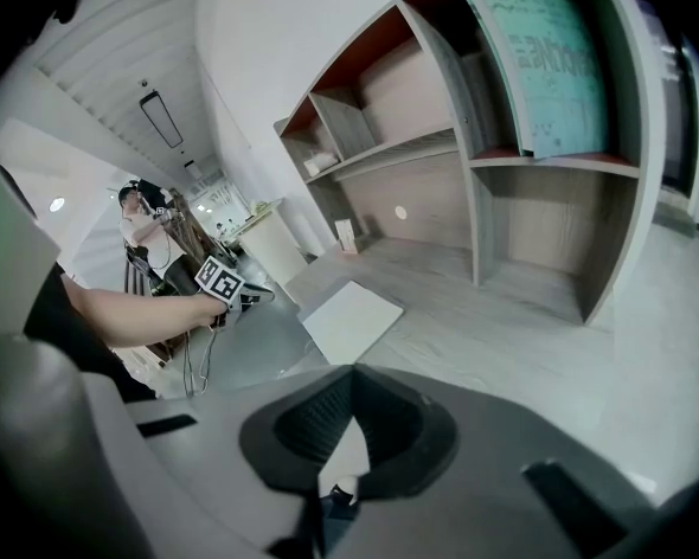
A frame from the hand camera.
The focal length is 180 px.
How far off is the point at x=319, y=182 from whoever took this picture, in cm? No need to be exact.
It's about 71 centimetres away.
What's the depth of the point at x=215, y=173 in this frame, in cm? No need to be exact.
345 centimetres.
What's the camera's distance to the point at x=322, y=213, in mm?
Looks like 760 millimetres.
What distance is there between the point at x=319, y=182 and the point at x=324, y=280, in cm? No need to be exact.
Roughly 42 centimetres.
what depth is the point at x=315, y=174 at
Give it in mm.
Estimated at 629 millimetres.
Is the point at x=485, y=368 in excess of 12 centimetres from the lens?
Yes.
